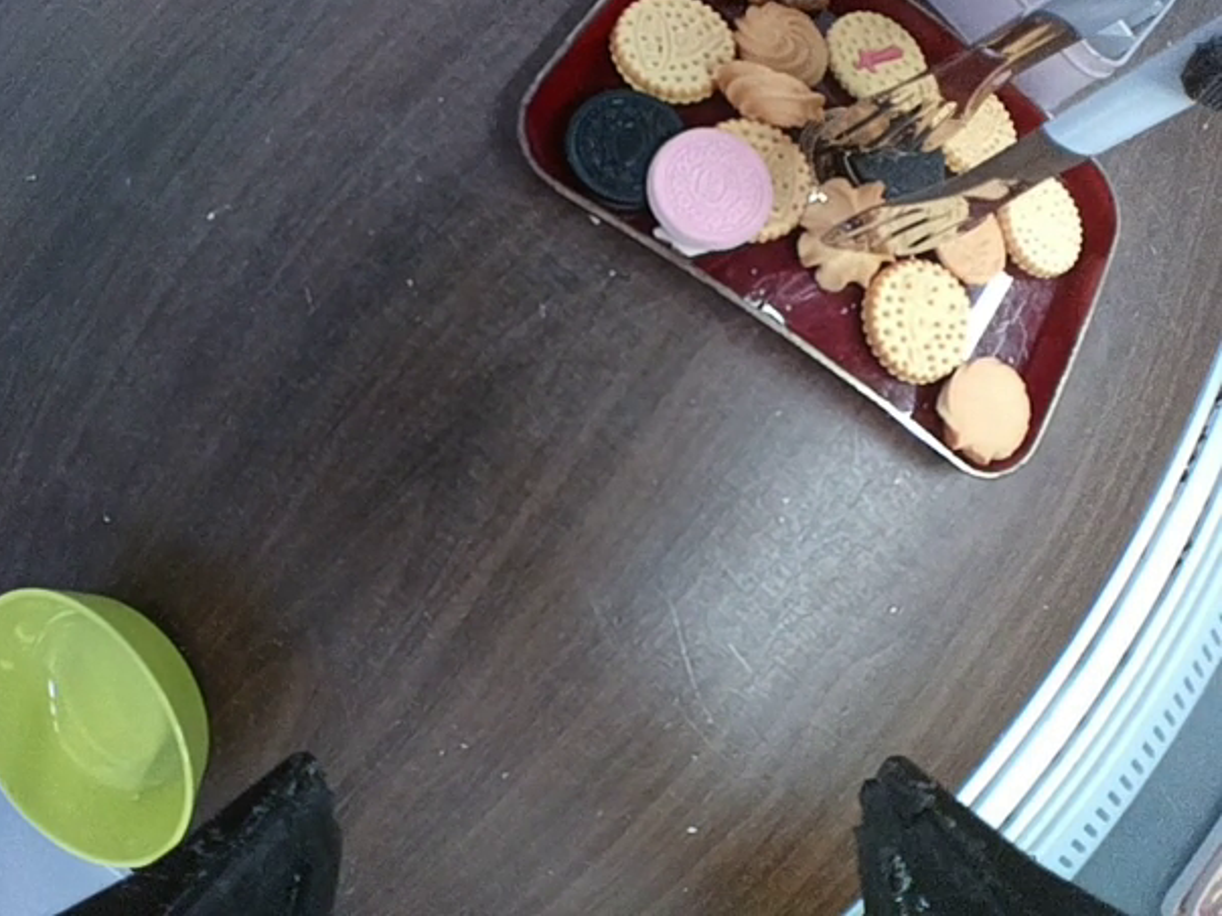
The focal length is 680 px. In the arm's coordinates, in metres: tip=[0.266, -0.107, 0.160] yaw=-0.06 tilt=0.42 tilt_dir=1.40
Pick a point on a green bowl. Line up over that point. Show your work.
Green bowl: at (90, 718)
Where the gripper would land: (577, 593)
Gap right in the picture ≈ -0.208 m
Gap up in the picture ≈ -0.063 m
Picture right, in the arm's axes = (cos(yaw), sin(yaw)) = (cos(-0.06), sin(-0.06)) = (0.998, -0.060)
Picture up, in the arm's axes = (-sin(yaw), cos(yaw)) = (0.060, 0.998)
Move = gap right × picture right + gap up × picture up = -0.208 × (0.998, -0.060) + (-0.063) × (0.060, 0.998) = (-0.211, -0.050) m
Target = tip + move = (0.266, -0.107) + (-0.211, -0.050) = (0.055, -0.157) m
Length of the move = √((-0.211)² + (-0.050)²) = 0.217 m
Already lined up (within 0.02 m)? 0.217 ≥ 0.02, so no
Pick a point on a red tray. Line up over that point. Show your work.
Red tray: at (1034, 329)
Where the gripper would land: (577, 593)
Gap right in the picture ≈ 0.198 m
Gap up in the picture ≈ 0.106 m
Picture right, in the arm's axes = (cos(yaw), sin(yaw)) = (cos(-0.06), sin(-0.06)) = (0.998, -0.060)
Picture up, in the arm's axes = (-sin(yaw), cos(yaw)) = (0.060, 0.998)
Move = gap right × picture right + gap up × picture up = 0.198 × (0.998, -0.060) + 0.106 × (0.060, 0.998) = (0.204, 0.094) m
Target = tip + move = (0.266, -0.107) + (0.204, 0.094) = (0.470, -0.013) m
Length of the move = √(0.204² + 0.094²) = 0.225 m
Already lined up (within 0.02 m)? 0.225 ≥ 0.02, so no
